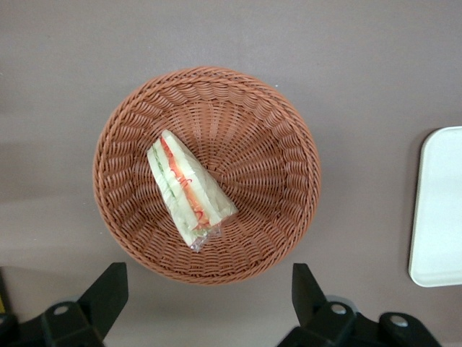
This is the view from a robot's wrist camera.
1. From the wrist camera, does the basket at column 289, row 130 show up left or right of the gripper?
Right
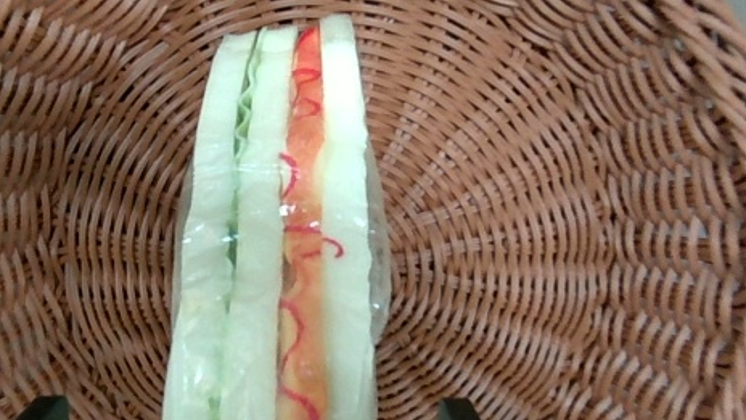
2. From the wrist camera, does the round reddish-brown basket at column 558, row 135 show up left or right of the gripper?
Right
